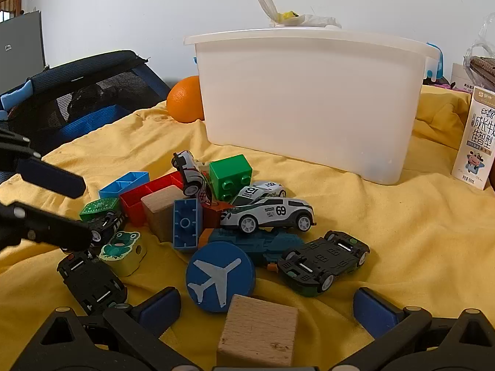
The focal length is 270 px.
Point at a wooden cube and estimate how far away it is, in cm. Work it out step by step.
Location: (258, 330)
Edges: (222, 329), (295, 338)
Apparent size = √((295 − 222)² + (338 − 329)²) = 74 px
Physical size ≈ 2.9 cm
Distance = focal length × physical size ÷ apparent size = 270 × 2.9 ÷ 74 = 10.6 cm
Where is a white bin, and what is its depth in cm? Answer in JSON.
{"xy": [307, 103], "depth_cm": 23.6}
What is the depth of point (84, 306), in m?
0.125
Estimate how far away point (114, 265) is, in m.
0.151
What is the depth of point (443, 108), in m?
0.298
